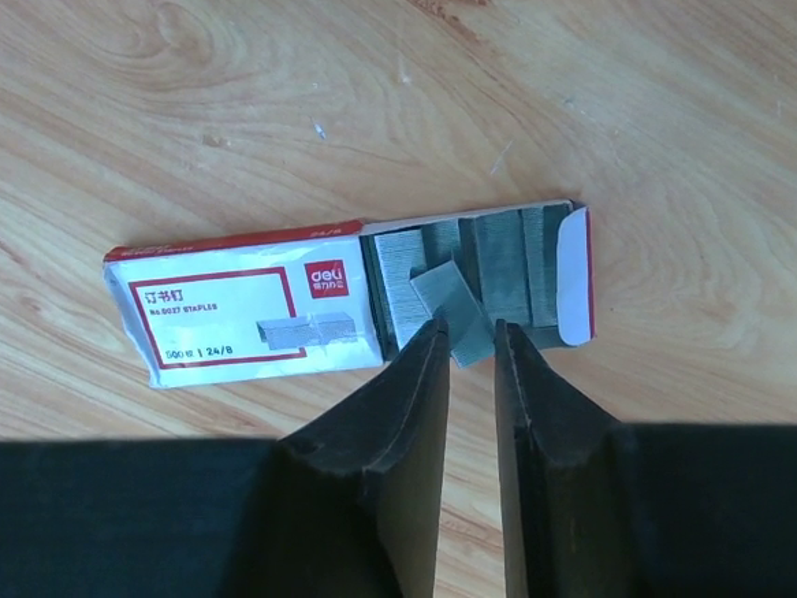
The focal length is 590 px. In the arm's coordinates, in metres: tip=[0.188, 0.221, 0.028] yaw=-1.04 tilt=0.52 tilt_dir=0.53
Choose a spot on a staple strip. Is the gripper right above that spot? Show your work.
Staple strip: pixel (444, 294)
Going straight down, the gripper lands at: (469, 320)
Error right in the image ≈ -0.007 m
Error up in the image ≈ 0.009 m
Image right, in the arm's axes = (cos(yaw), sin(yaw)) = (cos(-1.04), sin(-1.04)) = (0.506, -0.862)
Image up, in the arm's axes = (-sin(yaw), cos(yaw)) = (0.862, 0.506)
Move = error right · image right + error up · image up = -0.007 · (0.506, -0.862) + 0.009 · (0.862, 0.506) = (0.004, 0.011) m
Goal = tip + move = (0.188, 0.221) + (0.004, 0.011) = (0.192, 0.232) m
Length of the move = √(0.004² + 0.011²) = 0.012 m
Lined up (within 0.02 m)? 0.012 < 0.02, so yes
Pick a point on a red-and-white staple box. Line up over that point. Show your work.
Red-and-white staple box: pixel (350, 294)
Going straight down, the gripper lands at: (469, 320)
Error right in the image ≈ -0.031 m
Error up in the image ≈ 0.008 m
Image right, in the arm's axes = (cos(yaw), sin(yaw)) = (cos(-1.04), sin(-1.04)) = (0.506, -0.862)
Image up, in the arm's axes = (-sin(yaw), cos(yaw)) = (0.862, 0.506)
Move = error right · image right + error up · image up = -0.031 · (0.506, -0.862) + 0.008 · (0.862, 0.506) = (-0.009, 0.031) m
Goal = tip + move = (0.188, 0.221) + (-0.009, 0.031) = (0.179, 0.252) m
Length of the move = √((-0.009)² + 0.031²) = 0.032 m
Already lined up (within 0.02 m)? 0.032 ≥ 0.02, so no
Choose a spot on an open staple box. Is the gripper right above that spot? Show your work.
Open staple box: pixel (239, 318)
Going straight down, the gripper lands at: (469, 320)
Error right in the image ≈ -0.061 m
Error up in the image ≈ 0.002 m
Image right, in the arm's axes = (cos(yaw), sin(yaw)) = (cos(-1.04), sin(-1.04)) = (0.506, -0.862)
Image up, in the arm's axes = (-sin(yaw), cos(yaw)) = (0.862, 0.506)
Move = error right · image right + error up · image up = -0.061 · (0.506, -0.862) + 0.002 · (0.862, 0.506) = (-0.029, 0.054) m
Goal = tip + move = (0.188, 0.221) + (-0.029, 0.054) = (0.159, 0.275) m
Length of the move = √((-0.029)² + 0.054²) = 0.061 m
Lined up (within 0.02 m)? 0.061 ≥ 0.02, so no
